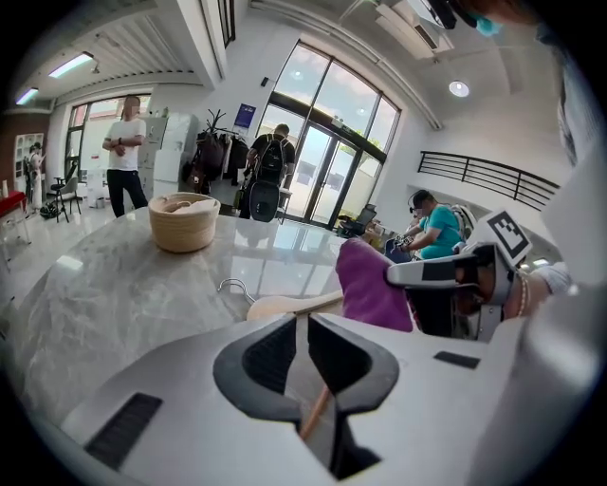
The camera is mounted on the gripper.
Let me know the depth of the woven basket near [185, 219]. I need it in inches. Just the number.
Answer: 8.9
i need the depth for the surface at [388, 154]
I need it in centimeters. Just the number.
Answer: 337.8
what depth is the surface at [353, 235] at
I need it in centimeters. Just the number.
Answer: 312.9
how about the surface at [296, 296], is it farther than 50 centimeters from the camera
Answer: no
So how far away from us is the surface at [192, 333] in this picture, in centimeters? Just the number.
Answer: 13.7
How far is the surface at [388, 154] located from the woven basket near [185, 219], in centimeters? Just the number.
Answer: 489.6
